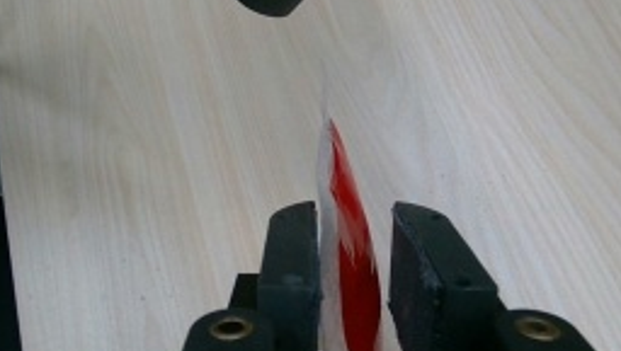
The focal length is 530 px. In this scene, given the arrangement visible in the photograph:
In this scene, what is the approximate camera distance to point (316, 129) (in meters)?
0.33

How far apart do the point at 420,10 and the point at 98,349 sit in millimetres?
292

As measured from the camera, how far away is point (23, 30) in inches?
13.95

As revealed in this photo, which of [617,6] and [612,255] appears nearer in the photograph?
[612,255]

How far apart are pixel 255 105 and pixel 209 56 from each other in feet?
0.16

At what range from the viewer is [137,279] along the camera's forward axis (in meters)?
0.29

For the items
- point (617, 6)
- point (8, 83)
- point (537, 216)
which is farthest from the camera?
point (617, 6)

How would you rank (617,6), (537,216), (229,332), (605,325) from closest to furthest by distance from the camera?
1. (229,332)
2. (605,325)
3. (537,216)
4. (617,6)

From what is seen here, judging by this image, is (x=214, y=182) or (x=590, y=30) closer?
(x=214, y=182)

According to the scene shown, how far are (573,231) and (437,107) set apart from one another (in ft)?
0.36

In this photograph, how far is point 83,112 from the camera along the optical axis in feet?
1.08

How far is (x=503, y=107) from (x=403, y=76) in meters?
0.07

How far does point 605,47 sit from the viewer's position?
1.171ft

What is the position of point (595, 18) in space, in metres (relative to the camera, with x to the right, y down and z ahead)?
(0.195, -0.107, 0.367)

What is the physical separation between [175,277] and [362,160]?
0.13 metres

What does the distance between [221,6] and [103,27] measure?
0.08 m

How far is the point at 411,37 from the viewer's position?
358 mm

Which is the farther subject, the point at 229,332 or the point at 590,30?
the point at 590,30

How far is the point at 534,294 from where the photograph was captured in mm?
288

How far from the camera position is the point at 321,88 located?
0.34 meters

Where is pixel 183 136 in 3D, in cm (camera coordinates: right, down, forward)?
(-7.8, -2.3, 32.4)

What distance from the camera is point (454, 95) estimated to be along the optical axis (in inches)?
13.36

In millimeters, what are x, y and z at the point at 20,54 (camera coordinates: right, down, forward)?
(-188, -78, 347)
